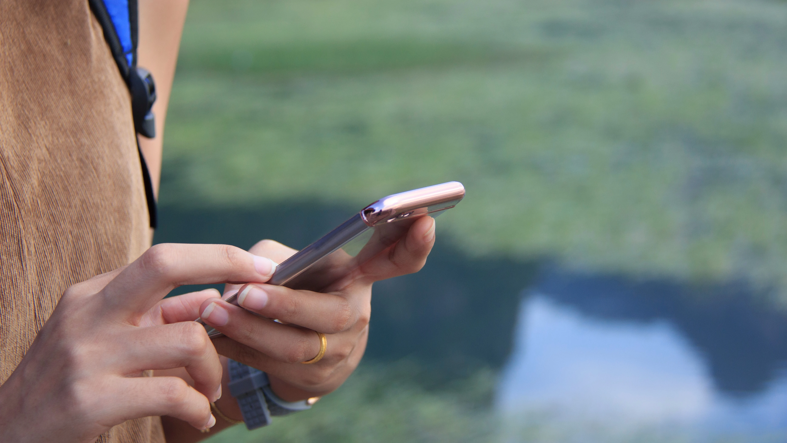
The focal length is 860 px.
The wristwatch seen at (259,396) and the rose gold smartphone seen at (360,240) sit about 0.159 meters from each other.
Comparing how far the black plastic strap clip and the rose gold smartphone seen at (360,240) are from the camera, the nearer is the rose gold smartphone.
